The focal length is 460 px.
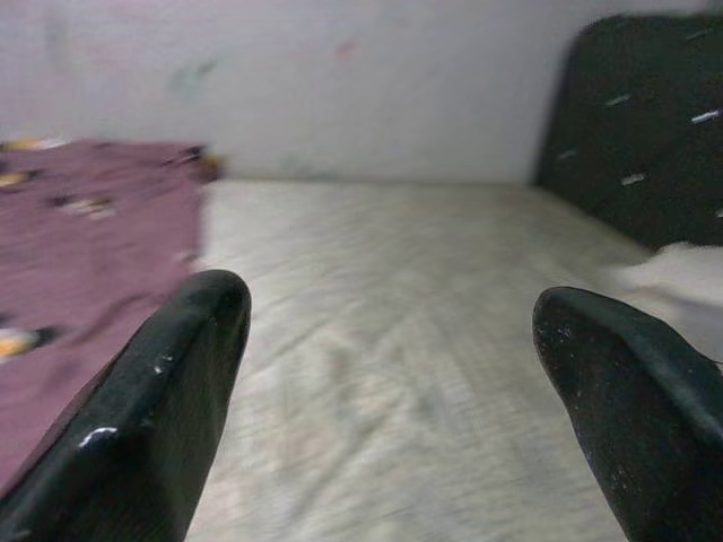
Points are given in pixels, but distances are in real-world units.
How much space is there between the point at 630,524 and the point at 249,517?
47.5 cm

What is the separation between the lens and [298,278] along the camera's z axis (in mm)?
893

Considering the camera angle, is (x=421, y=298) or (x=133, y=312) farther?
(x=421, y=298)

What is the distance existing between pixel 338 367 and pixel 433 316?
0.223 meters

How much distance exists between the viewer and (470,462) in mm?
551

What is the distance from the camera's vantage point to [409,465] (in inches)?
21.23

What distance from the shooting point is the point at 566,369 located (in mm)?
91

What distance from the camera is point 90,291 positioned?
753mm

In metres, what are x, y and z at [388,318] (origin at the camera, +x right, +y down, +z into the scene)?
(0.040, 0.085, 0.806)

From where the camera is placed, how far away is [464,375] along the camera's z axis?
69.0 centimetres

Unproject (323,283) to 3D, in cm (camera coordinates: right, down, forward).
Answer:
(-7.9, 2.6, 88.5)

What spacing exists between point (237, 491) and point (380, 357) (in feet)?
0.948

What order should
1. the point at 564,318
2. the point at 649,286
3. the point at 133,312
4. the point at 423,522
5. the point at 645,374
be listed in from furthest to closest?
1. the point at 649,286
2. the point at 133,312
3. the point at 423,522
4. the point at 564,318
5. the point at 645,374

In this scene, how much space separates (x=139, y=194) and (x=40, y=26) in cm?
47.3

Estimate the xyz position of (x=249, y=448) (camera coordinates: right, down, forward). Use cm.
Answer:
(-13.5, 20.8, 53.8)

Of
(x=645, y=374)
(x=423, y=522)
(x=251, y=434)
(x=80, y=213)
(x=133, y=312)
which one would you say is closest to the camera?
(x=645, y=374)

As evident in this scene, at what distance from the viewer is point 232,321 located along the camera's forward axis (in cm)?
9.0

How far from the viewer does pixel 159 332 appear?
0.072 meters

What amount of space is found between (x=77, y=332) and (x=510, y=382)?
0.635m

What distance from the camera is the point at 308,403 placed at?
0.611 meters

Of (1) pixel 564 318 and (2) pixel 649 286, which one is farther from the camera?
(2) pixel 649 286

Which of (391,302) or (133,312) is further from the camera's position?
(391,302)

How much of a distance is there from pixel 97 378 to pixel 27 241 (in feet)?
3.305
